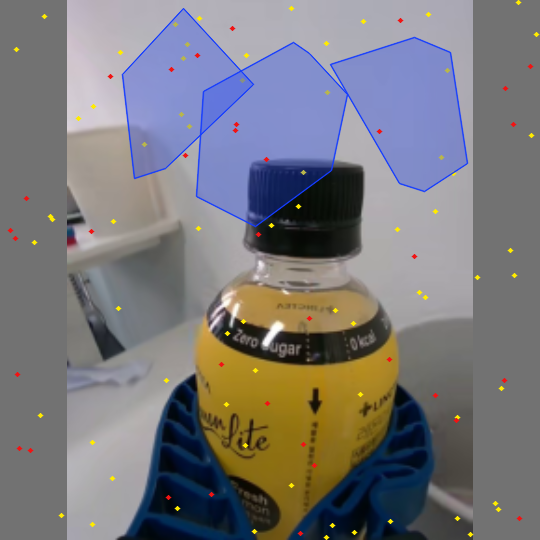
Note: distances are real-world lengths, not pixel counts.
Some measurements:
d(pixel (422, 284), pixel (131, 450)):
45 centimeters
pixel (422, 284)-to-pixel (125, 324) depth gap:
94 centimeters
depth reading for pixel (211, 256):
69 centimeters
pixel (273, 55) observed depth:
42 centimeters
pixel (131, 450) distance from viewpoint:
47 centimeters
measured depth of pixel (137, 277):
105 centimeters
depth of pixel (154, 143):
69 centimeters
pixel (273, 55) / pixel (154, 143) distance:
36 centimeters
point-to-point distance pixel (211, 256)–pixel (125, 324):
81 centimeters
